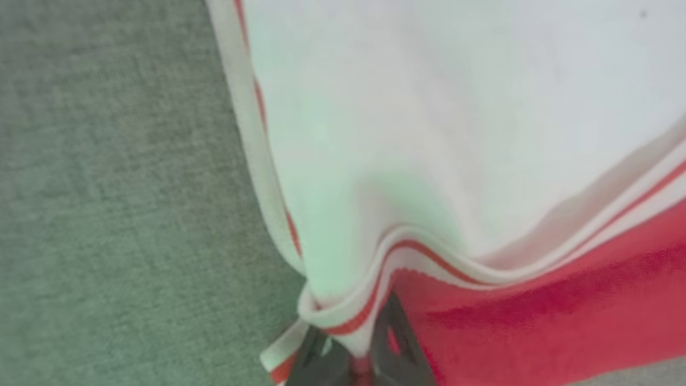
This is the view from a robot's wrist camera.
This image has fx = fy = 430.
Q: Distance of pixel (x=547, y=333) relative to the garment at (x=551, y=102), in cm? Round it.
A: Around 6 cm
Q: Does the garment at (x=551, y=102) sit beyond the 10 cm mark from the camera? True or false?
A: False
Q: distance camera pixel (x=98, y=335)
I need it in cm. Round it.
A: Around 9 cm
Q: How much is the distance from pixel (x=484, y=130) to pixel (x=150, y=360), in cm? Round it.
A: Around 8 cm
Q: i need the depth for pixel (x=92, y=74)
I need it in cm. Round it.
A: Around 7 cm
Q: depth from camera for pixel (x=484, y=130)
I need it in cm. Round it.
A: Around 8 cm
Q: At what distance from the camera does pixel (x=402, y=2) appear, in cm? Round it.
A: Around 7 cm
